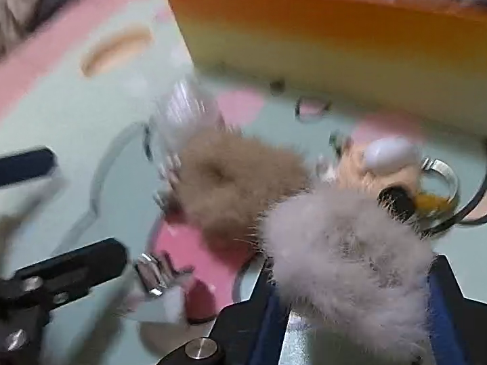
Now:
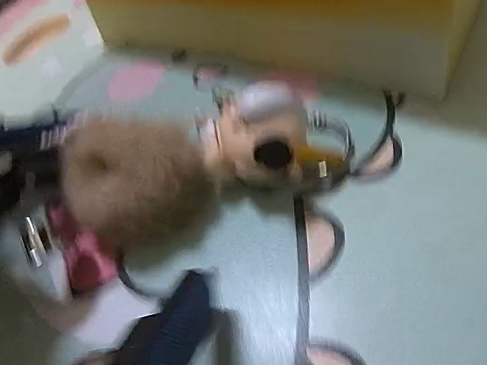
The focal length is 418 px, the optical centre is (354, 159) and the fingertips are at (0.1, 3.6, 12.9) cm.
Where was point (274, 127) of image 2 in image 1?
[397, 179]
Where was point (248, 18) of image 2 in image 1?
[356, 61]
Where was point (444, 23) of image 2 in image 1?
out of view
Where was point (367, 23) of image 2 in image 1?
[476, 78]
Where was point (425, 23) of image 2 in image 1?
out of view
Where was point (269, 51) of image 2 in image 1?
[375, 93]
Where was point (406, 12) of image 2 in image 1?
out of view
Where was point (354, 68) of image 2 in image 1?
[458, 117]
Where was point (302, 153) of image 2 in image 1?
[420, 202]
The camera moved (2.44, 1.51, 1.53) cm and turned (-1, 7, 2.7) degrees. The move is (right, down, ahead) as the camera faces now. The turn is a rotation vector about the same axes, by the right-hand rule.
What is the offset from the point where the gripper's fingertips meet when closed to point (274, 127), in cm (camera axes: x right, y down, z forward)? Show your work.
Match in image 1: (397, 179)
Lens distortion: small
Without the rotation = (397, 179) rotated by (1, -7, -2.7) degrees = (347, 171)
Shift in x = 347 − 274 = 73 px
Pixels from centre = 347 − 354 = -7 px
Depth = (focal length × move right − pixels from centre × move ahead) / shift = (418 × 2.44 − (-7) × 1.53) / 73 = (1019.92 − (-10.71)) / 73 = 1030.63 / 73 = 14.1 cm
Right of the camera = (x − centre x) × depth / focal length = (274 − 354) × 14.1 / 418 = -2.7 cm
Down from the camera = (y − centre y) × depth / focal length = (127 − 159) × 14.1 / 418 = -1.1 cm
From the fingertips = (right, down, depth) − fingertips = (-2.7, -1.1, 14.1) − (0.1, 3.6, 12.9) = (-2.8, -4.7, 1.2) cm
Between the fingers? no
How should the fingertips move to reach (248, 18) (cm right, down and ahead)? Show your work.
Match in image 1: (356, 61)
Lens distortion: too large to triangulate
Depth ≈ 18.8 cm
Right of the camera ≈ -5.1 cm
Down from the camera ≈ -6.8 cm
From the fingertips = (right, down, depth) − fingertips = (-5.1, -6.8, 18.8) − (0.1, 3.6, 12.9) = (-5.2, -10.4, 5.9) cm
Between the fingers? no
